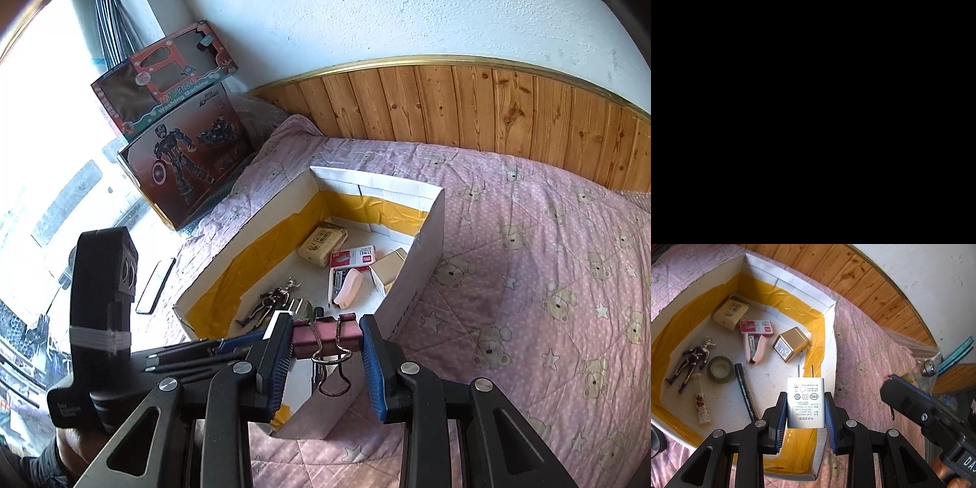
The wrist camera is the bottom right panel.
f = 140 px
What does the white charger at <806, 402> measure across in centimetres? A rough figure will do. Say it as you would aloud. Three centimetres
